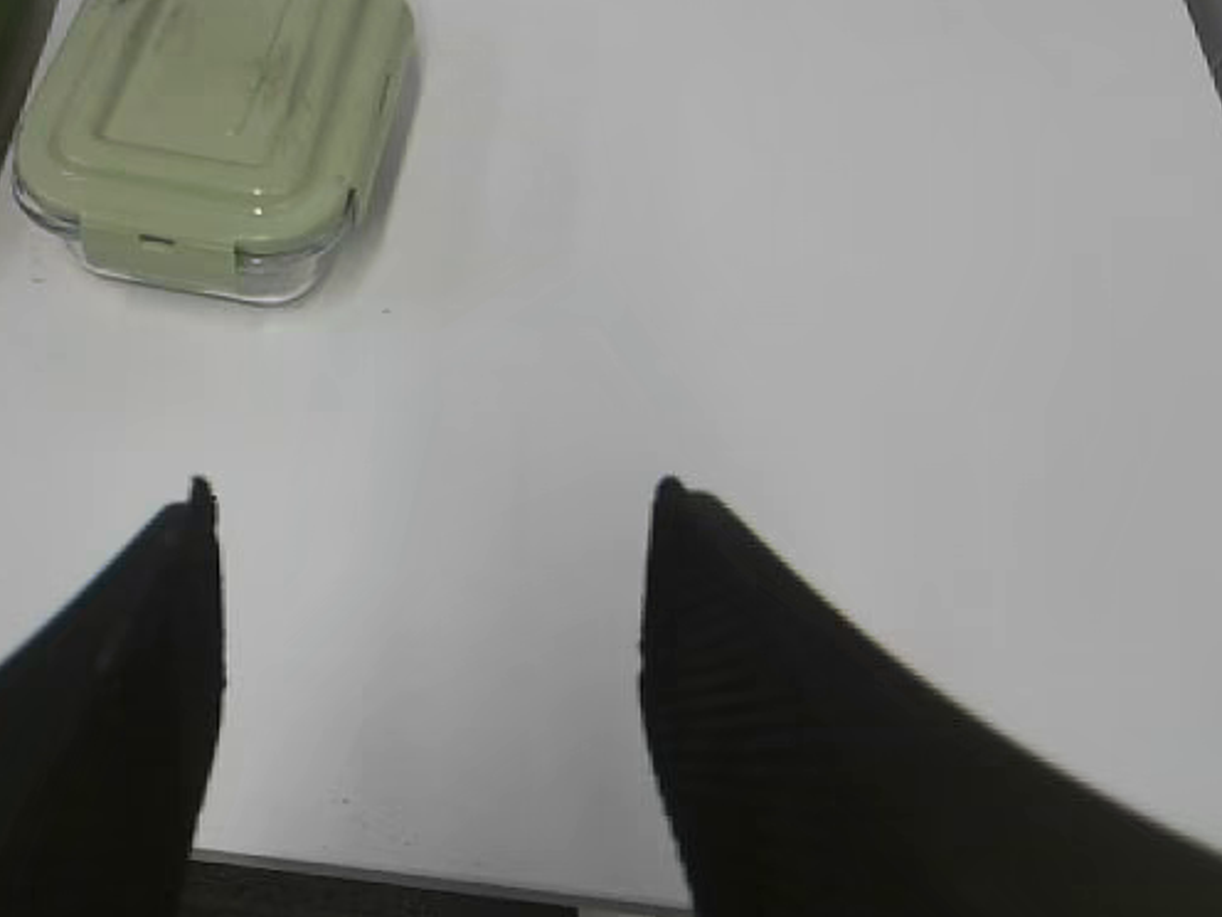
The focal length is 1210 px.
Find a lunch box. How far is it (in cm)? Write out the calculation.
Position in the image: (218, 102)
Edge pixels: (52, 60), (394, 146)
Apparent size = sqrt((394 - 52)**2 + (146 - 60)**2) = 353 px
True size ~ 11.1 cm
Depth = focal length * true size / apparent size = 1210 * 11.1 / 353 = 38.0 cm
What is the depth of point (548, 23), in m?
0.49
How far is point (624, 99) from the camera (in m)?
0.47
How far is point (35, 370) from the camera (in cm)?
38.7
